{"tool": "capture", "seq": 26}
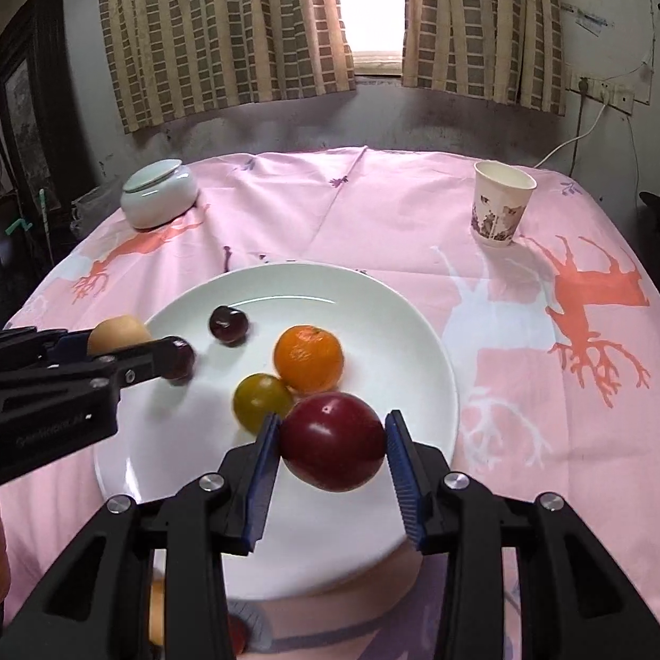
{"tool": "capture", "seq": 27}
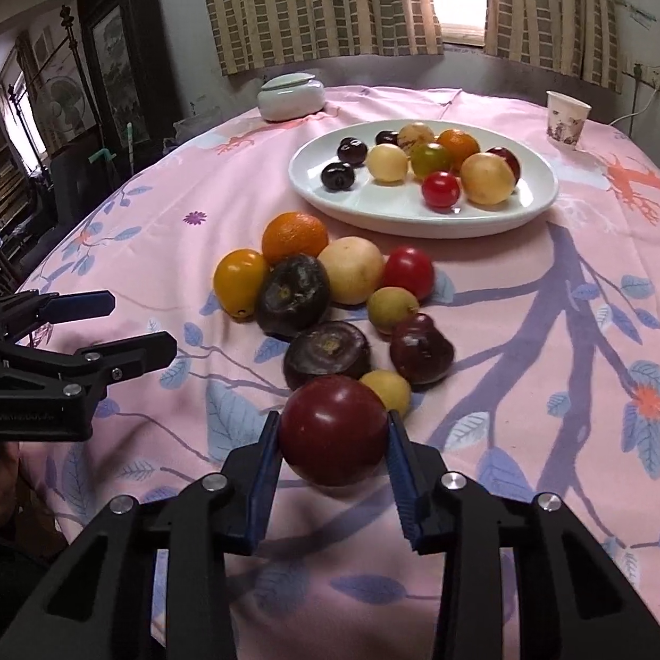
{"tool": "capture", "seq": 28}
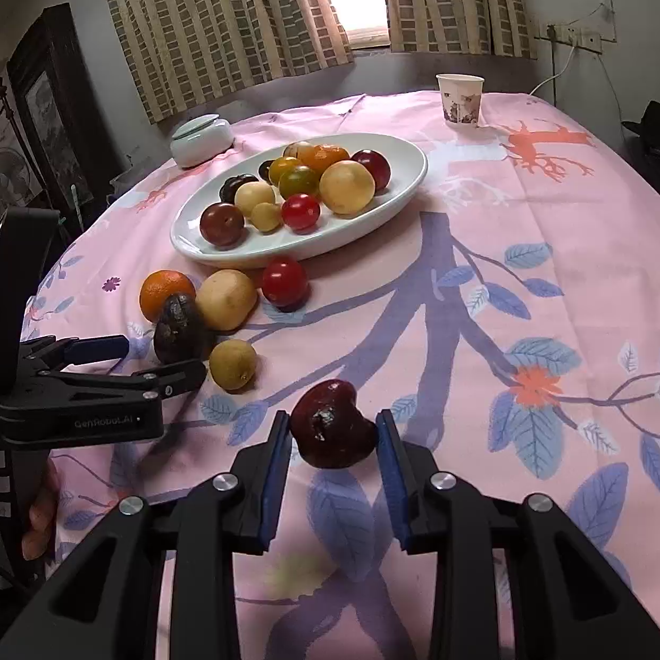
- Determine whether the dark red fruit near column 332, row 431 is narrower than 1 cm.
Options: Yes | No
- No
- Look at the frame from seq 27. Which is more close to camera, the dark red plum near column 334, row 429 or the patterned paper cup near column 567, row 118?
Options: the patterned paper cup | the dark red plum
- the dark red plum
